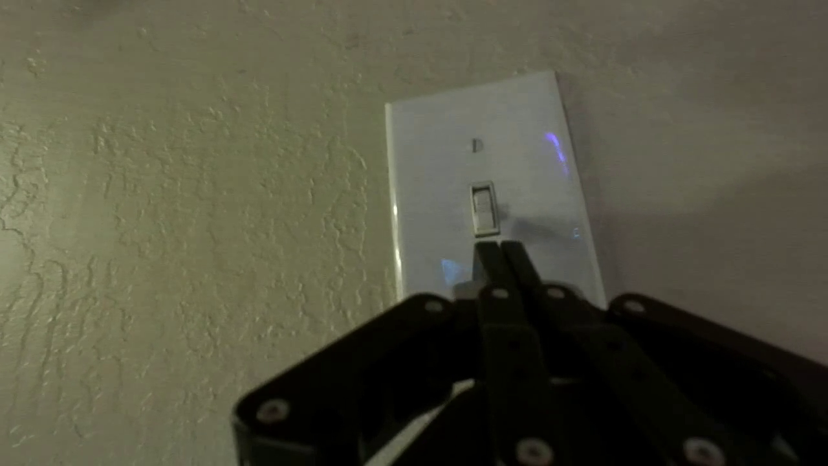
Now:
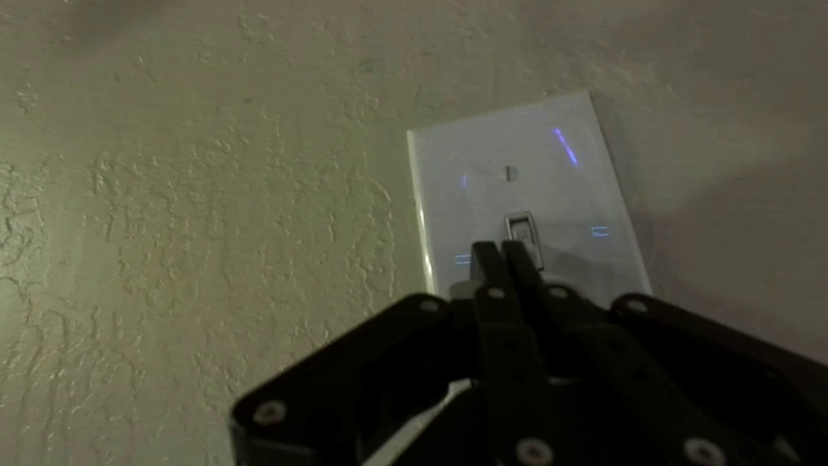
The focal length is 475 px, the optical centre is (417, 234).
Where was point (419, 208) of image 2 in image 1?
[391, 175]
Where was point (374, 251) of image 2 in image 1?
[348, 214]
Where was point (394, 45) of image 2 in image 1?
[380, 24]
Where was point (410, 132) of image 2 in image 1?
[388, 104]
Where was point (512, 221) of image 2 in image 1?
[475, 189]
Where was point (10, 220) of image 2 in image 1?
[17, 176]
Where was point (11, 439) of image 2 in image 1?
[11, 373]
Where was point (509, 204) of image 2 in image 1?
[473, 173]
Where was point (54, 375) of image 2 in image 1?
[52, 318]
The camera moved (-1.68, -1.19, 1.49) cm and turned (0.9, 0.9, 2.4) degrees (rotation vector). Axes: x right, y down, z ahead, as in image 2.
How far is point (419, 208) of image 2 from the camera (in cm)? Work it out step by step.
In image 1: (391, 175)
Lens distortion: small
Corrected for the turn = (391, 175) rotated by (-0.9, -0.9, -2.4) degrees = (381, 184)
Disparity in x = 381 - 419 = -38 px
Pixels from centre = 381 - 417 = -36 px
Depth = (focal length × move right - pixels from centre × move ahead) / disparity = (475 × (-1.68) - (-36) × 1.49) / (-38) = (-798 - (-53.64)) / (-38) = -744.36 / (-38) = 19.6 cm
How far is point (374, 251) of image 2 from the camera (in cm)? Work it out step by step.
In image 1: (348, 214)
Lens distortion: small
Corrected for the turn = (348, 214) rotated by (-0.9, -0.9, -2.4) degrees = (340, 224)
Disparity in x = 340 - 374 = -34 px
Pixels from centre = 340 - 417 = -77 px
Depth = (focal length × move right - pixels from centre × move ahead) / disparity = (475 × (-1.68) - (-77) × 1.49) / (-34) = (-798 - (-114.73)) / (-34) = -683.27 / (-34) = 20.1 cm
